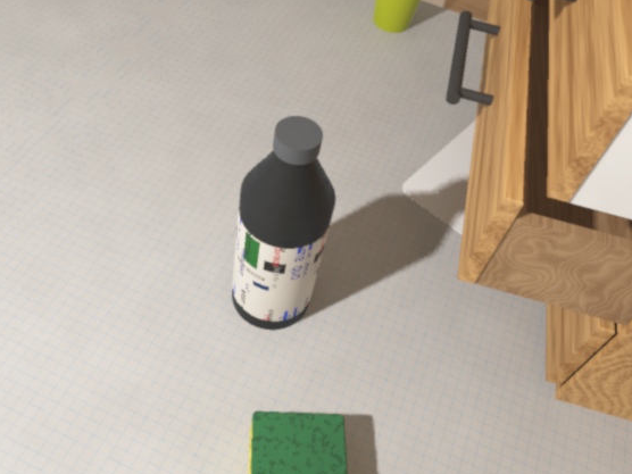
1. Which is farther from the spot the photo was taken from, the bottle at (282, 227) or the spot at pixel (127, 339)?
spot at pixel (127, 339)
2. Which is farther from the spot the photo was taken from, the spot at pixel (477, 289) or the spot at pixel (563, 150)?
spot at pixel (477, 289)
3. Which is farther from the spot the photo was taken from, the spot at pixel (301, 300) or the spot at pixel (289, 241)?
spot at pixel (301, 300)
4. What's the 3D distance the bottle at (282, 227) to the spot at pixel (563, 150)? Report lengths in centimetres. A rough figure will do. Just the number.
17
